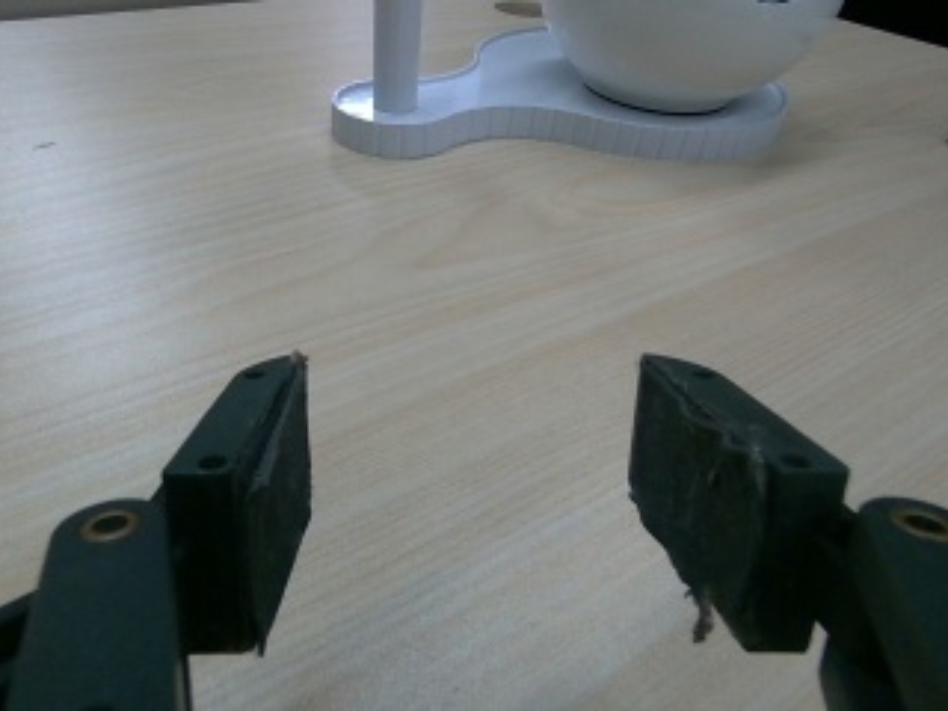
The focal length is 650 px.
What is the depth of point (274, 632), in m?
0.121
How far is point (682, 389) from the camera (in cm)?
9.1
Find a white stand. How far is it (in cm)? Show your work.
Location: (519, 96)
Endpoints: (375, 73), (736, 157)
Apparent size = √((736 - 375)² + (157 - 73)²) = 371 px
Real size ≈ 17.5 cm
Depth = focal length × real size / apparent size = 650 × 17.5 / 371 = 30.7 cm
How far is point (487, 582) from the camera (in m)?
0.133
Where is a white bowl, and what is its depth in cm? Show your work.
Location: (671, 54)
Endpoints: (564, 56), (801, 56)
Apparent size = 801 - 564 = 237 px
Real size ≈ 10.2 cm
Depth = focal length × real size / apparent size = 650 × 10.2 / 237 = 28.0 cm
